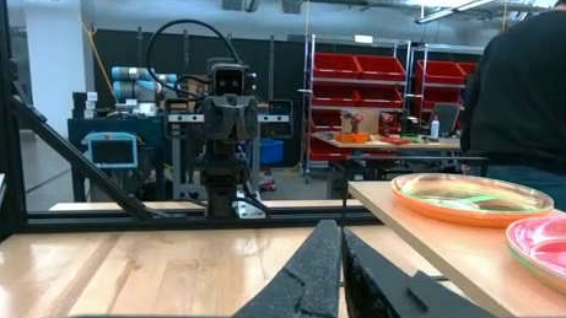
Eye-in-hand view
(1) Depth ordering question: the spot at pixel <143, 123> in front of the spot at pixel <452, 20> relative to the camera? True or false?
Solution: true
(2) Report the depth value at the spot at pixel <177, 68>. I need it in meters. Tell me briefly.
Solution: Roughly 4.07 meters from the viewpoint.
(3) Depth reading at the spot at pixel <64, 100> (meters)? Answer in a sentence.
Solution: I'd estimate 4.95 meters.
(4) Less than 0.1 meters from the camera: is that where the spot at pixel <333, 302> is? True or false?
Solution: true
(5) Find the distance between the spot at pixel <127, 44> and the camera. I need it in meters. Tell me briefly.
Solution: 3.85 meters.
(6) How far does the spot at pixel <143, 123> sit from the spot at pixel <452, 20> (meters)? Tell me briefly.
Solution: Straight line: 4.30 meters.
